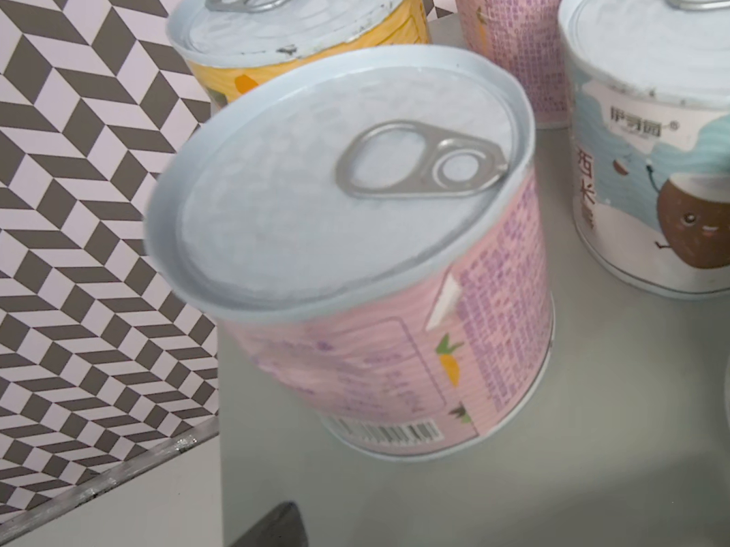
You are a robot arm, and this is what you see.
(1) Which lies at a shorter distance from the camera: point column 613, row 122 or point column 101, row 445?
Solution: point column 613, row 122
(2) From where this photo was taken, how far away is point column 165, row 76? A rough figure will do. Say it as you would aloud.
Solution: three hundred eighty-five millimetres
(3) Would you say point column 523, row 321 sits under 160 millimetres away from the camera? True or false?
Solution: true
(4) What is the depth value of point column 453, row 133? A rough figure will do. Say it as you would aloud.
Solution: ninety-one millimetres
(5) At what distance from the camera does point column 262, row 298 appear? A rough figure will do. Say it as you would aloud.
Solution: eighty-four millimetres
